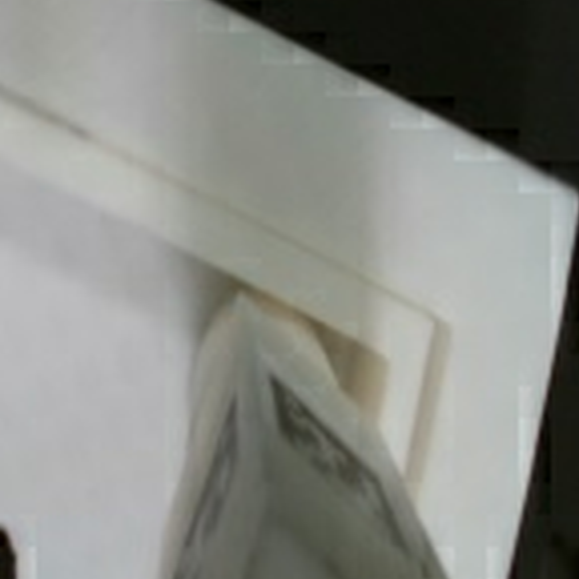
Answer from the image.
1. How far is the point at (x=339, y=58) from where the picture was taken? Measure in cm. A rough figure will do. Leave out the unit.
15
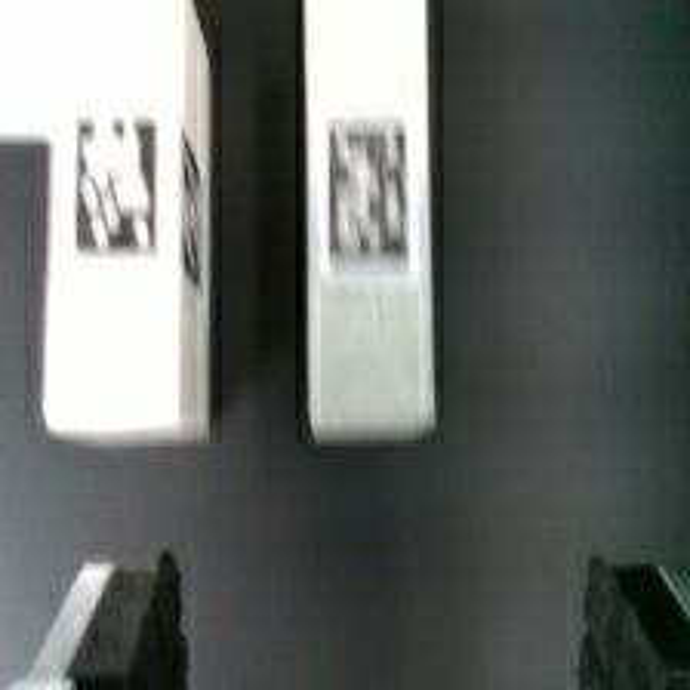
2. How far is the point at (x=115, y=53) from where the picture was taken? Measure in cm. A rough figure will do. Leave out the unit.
12
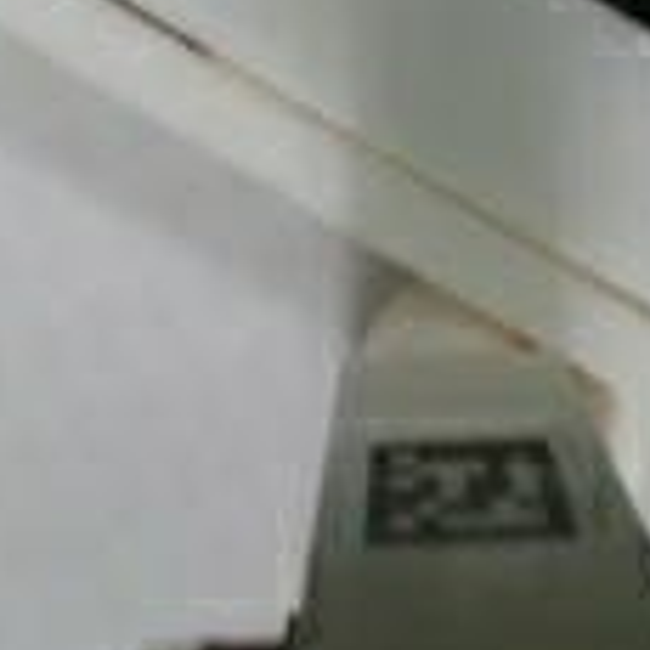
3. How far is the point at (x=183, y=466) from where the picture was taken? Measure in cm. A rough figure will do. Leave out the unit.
16
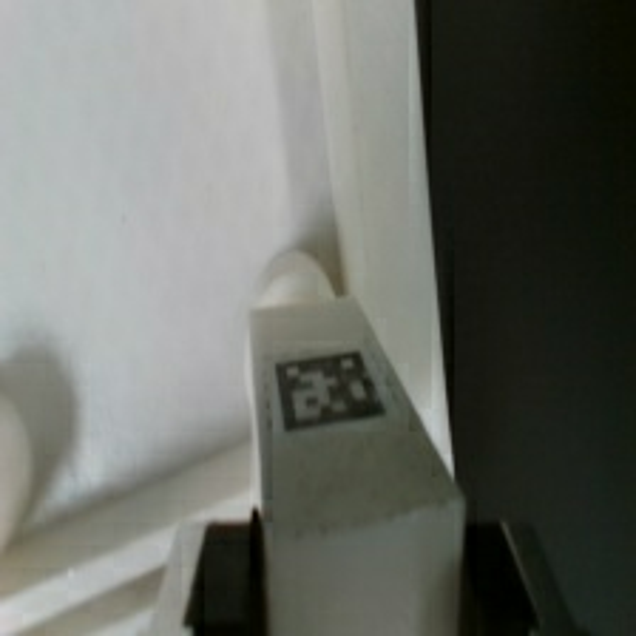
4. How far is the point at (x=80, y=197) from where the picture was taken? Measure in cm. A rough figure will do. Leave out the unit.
15
